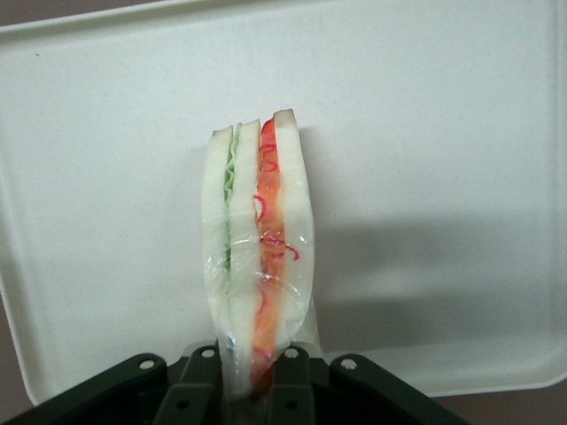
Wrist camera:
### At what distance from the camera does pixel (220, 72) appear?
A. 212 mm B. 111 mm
A

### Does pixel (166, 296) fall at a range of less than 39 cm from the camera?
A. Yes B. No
A

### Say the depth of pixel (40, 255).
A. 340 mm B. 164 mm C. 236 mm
C

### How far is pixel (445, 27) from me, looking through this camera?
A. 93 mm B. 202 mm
B

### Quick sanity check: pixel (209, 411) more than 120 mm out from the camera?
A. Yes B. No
B

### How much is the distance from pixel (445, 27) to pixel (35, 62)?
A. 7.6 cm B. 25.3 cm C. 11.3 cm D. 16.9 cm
B

